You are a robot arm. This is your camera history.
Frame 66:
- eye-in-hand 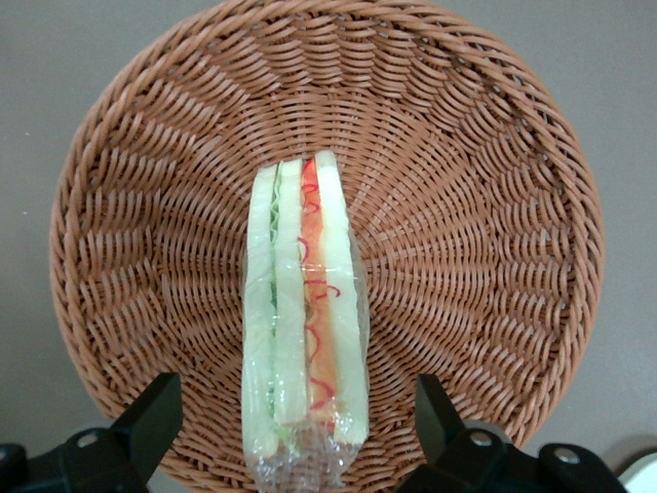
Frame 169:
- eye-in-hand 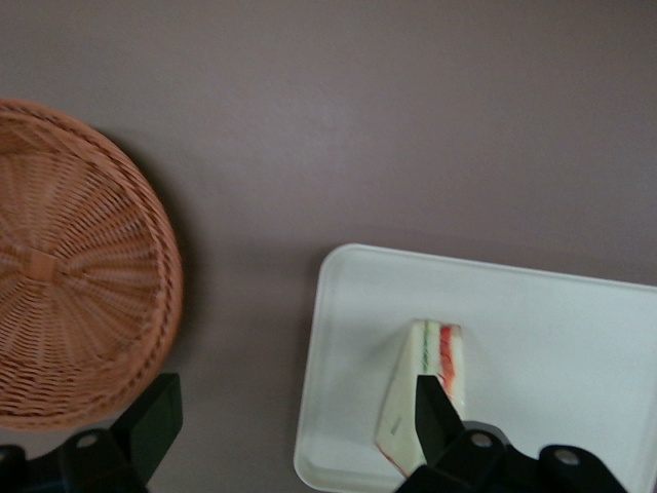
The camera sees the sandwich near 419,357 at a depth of 39.4 centimeters.
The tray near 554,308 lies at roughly 39.7 centimeters from the camera.
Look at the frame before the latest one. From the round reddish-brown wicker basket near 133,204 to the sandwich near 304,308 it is 13.4 centimeters.
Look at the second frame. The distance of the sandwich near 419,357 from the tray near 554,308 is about 14.5 centimeters.
